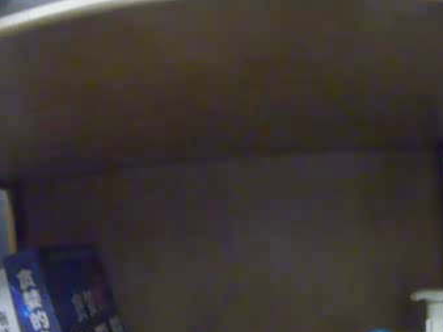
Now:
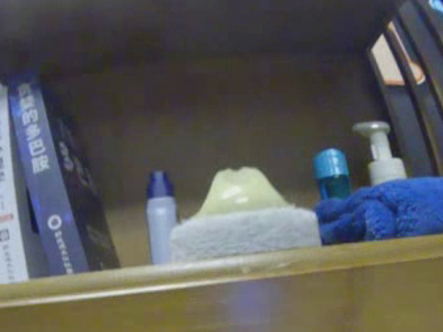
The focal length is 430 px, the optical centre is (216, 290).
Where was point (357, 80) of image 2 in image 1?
[427, 185]
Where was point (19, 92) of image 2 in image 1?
[20, 283]
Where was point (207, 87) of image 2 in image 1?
[249, 201]
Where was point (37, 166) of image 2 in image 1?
out of view
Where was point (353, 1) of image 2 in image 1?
out of view
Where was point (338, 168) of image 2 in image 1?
out of view
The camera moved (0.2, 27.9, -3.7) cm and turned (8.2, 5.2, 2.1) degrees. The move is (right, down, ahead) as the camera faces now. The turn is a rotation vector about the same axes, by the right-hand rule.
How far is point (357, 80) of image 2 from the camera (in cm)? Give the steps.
In image 1: (427, 185)
Lens distortion: too large to triangulate
Estimated depth ≈ 54.8 cm
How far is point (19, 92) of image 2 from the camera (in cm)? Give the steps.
In image 1: (20, 283)
Lens distortion: too large to triangulate
Estimated depth ≈ 36.5 cm
